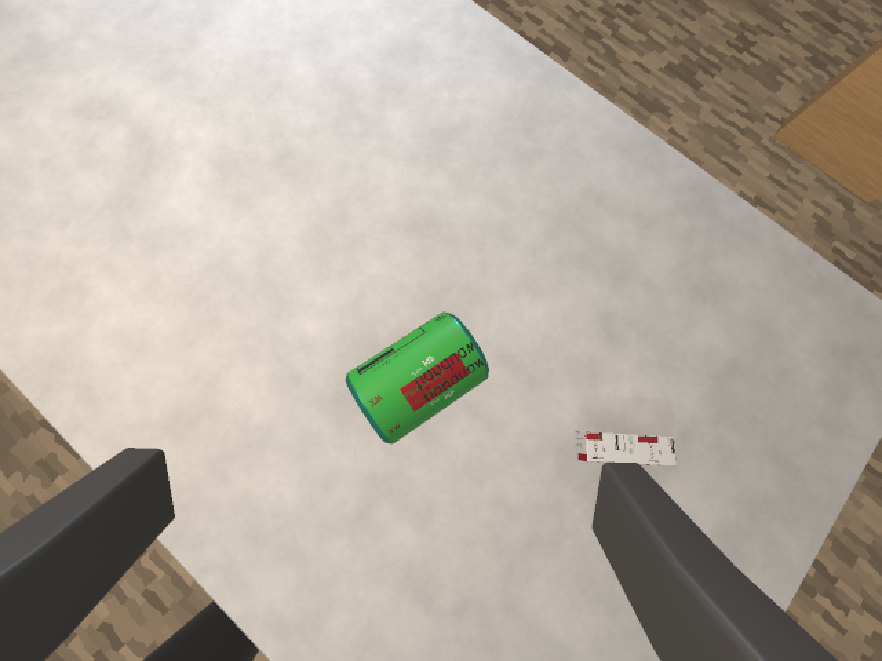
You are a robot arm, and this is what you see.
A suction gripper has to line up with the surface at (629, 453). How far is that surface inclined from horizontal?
0°
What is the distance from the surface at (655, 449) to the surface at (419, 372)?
9.1 in
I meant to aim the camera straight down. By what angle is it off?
14°
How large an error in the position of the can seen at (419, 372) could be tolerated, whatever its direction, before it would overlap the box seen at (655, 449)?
4.1 in
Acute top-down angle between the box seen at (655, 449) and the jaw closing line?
1°
